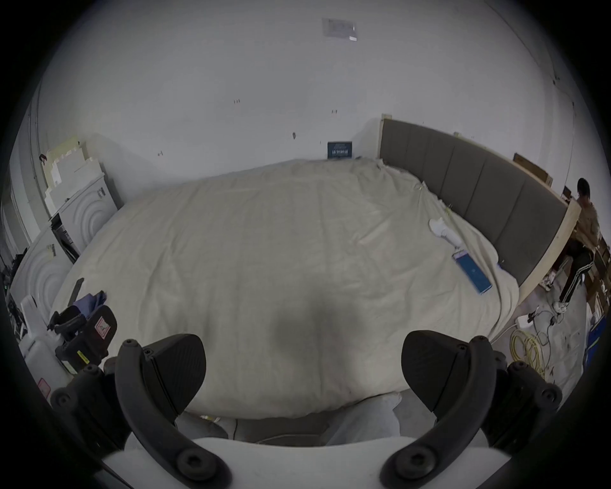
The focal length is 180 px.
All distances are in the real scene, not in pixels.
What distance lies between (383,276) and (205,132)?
50.88 inches

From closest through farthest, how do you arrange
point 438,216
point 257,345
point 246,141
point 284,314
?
1. point 257,345
2. point 284,314
3. point 438,216
4. point 246,141

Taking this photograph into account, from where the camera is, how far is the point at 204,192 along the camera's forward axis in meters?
0.839

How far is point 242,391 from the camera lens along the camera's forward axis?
0.774 feet

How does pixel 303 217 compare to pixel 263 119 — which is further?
pixel 263 119

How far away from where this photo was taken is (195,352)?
7.0 centimetres

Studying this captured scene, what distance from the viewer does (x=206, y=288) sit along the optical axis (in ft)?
1.297

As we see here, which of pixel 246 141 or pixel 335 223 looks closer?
pixel 335 223

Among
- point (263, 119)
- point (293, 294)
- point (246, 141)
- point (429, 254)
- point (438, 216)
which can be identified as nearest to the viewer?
point (293, 294)

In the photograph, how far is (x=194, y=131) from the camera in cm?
90.6

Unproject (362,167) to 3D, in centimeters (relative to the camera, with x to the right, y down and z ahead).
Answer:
(32.1, -43.4, 92.7)

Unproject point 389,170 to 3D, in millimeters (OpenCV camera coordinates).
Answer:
(452, -402, 856)

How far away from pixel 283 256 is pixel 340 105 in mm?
1092

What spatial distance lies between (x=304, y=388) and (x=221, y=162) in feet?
4.303

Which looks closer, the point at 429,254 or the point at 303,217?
the point at 429,254

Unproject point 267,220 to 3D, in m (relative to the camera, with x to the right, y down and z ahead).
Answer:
(-0.129, -0.081, 0.591)

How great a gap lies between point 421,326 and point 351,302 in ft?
0.540

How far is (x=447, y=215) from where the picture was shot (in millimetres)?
536

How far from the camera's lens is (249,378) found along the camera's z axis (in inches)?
10.03

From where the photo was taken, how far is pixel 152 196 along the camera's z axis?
0.929 metres

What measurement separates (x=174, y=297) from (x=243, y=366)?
260 millimetres

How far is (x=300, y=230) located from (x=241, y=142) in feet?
2.946

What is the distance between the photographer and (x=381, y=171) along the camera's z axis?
0.859 meters
